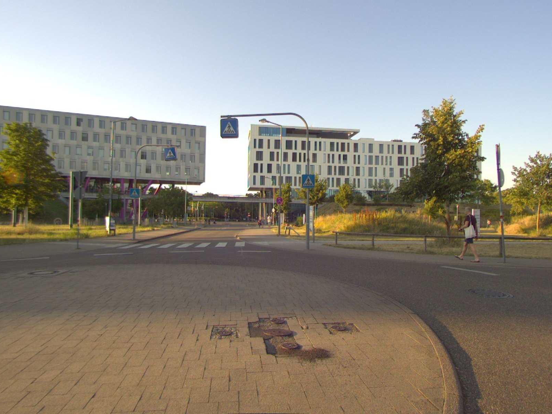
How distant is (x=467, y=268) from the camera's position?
938 cm

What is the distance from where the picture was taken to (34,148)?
82.5 ft

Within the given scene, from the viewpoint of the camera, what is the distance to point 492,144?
1132 centimetres

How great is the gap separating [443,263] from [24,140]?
1158 inches

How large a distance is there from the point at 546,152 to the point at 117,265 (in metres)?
33.3

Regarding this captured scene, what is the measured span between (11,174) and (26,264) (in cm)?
1894

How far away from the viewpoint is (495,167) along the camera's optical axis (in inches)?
443

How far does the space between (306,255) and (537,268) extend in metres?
6.68

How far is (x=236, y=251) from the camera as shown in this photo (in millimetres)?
13868

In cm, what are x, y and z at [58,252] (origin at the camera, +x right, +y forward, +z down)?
(-911, 1405, 184)

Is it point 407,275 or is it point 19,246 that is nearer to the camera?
point 407,275

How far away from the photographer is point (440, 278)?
790cm

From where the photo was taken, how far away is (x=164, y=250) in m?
14.0

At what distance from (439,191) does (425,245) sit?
102 inches

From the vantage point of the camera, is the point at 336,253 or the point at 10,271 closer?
the point at 10,271

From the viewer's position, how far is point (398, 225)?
27039mm

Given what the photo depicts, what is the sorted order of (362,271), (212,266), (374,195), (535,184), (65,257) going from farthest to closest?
(374,195) > (535,184) > (65,257) > (212,266) > (362,271)

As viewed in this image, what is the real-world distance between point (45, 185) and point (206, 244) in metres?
17.0

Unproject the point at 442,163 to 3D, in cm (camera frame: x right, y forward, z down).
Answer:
(791, 1633, -200)

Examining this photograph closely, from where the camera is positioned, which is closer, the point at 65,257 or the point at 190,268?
the point at 190,268

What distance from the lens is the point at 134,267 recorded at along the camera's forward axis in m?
9.47

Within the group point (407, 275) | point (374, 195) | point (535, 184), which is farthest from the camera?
point (374, 195)

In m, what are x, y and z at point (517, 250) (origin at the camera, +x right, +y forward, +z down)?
(9.85, 14.07, 1.73)
